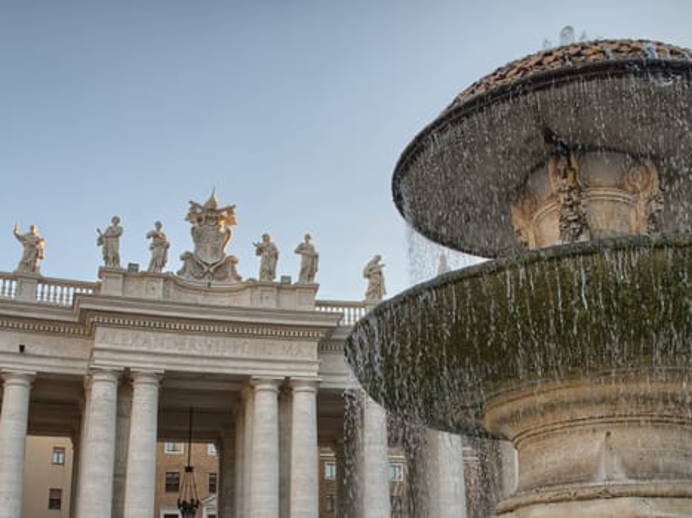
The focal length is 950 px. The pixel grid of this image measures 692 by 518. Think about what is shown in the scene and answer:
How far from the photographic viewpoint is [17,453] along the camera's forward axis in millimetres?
25913

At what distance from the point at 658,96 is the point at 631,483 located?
13.0ft

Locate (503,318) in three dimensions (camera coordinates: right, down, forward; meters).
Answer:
(1.36, 0.52, 8.23)

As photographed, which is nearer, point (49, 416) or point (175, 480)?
point (49, 416)

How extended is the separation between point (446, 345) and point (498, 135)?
2.80 metres

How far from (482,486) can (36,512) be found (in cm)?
2490

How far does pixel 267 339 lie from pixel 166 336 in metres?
3.01

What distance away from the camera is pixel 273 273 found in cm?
3069

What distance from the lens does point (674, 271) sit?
7.67 metres

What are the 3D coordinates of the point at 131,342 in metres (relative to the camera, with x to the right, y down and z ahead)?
(-6.17, 2.40, 27.36)

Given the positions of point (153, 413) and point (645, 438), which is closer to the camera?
point (645, 438)

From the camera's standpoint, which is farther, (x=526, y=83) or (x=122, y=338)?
(x=122, y=338)

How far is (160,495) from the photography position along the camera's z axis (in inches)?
2268

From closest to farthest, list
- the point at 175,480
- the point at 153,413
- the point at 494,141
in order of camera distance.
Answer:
1. the point at 494,141
2. the point at 153,413
3. the point at 175,480

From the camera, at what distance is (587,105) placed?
32.1 feet

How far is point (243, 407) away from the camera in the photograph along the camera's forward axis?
1192 inches

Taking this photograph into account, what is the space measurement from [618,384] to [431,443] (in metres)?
21.9

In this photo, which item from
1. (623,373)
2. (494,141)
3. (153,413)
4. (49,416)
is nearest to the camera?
(623,373)

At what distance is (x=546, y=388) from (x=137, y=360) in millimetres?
20053

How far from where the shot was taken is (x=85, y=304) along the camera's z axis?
2691 centimetres

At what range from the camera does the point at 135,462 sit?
26.1 metres

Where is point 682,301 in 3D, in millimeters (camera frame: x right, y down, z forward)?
(2767, 348, 7838)

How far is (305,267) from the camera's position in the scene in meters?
30.8
